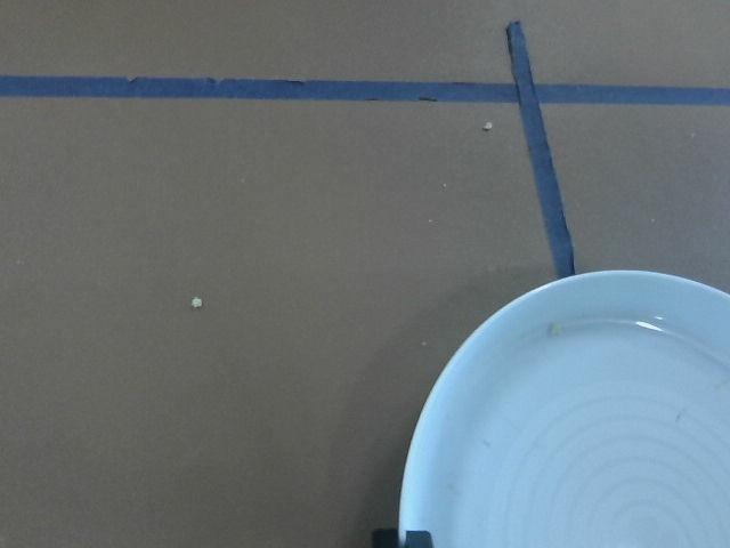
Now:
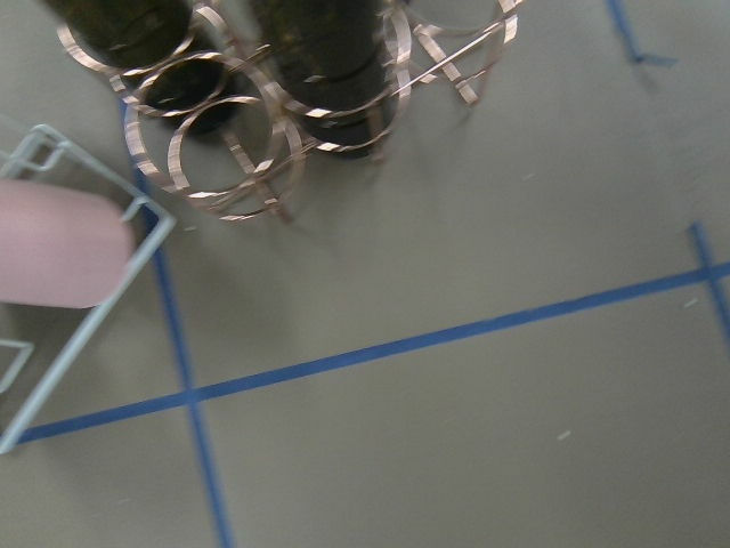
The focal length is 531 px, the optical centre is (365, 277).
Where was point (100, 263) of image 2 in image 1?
out of view
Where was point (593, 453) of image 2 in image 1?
[264, 352]
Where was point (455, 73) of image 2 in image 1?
out of view
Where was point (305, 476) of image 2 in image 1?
out of view
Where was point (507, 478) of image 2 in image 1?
[64, 375]
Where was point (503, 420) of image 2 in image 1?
[98, 259]
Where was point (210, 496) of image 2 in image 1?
out of view
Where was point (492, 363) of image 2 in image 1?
[112, 156]
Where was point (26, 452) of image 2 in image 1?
out of view
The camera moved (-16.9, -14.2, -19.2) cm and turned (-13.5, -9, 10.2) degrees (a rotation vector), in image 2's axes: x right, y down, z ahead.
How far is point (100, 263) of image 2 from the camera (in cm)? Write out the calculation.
Same point in image 1: out of view, so can't triangulate
Depth by eye ≈ 32.4 cm
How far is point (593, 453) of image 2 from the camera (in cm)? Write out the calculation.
Same point in image 1: (264, 352)
Lens distortion: small
With the camera's turn undone = (264, 352) rotated by (13.5, 9, -10.2) degrees = (352, 235)
Shift in x = 352 - 593 = -241 px
Pixels from centre = 352 - 365 = -13 px
Depth = (focal length · move right - pixels from centre · move ahead) / shift = (531 · (-16.9) - (-13) · (-19.2)) / (-241) = (-8973.9 - 249.6) / (-241) = -9223.5 / (-241) = 38.3 cm
